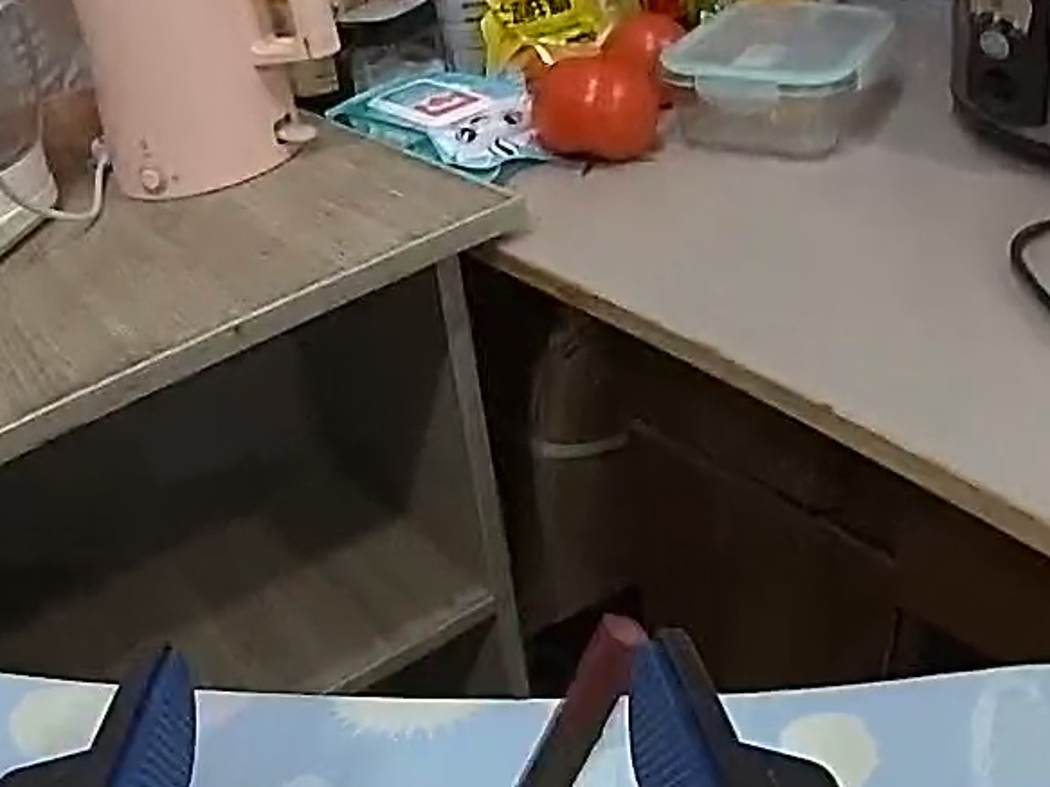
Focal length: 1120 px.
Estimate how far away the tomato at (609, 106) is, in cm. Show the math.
True span ≈ 9.3 cm
Edge pixels: (530, 106), (660, 106)
Span in the image = 660 − 530 = 130 px
Distance = focal length × true span / span in the image = 1120 × 9.3 / 130 = 80.1 cm
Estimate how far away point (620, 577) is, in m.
1.01
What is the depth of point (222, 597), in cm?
95.8
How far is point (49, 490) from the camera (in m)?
1.07
